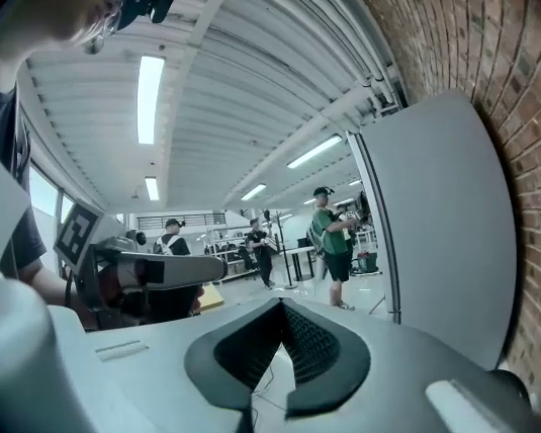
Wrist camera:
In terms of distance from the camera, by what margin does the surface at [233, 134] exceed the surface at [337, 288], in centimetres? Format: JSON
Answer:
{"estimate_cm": 65}
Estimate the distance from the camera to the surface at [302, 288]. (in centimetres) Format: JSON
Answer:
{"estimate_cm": 274}
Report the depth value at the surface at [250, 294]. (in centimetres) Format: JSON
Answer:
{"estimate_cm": 282}
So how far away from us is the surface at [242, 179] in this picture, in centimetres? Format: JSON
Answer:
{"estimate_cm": 361}
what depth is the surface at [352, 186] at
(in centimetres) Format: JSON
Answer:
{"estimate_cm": 432}
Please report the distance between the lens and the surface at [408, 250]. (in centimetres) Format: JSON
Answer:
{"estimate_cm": 44}
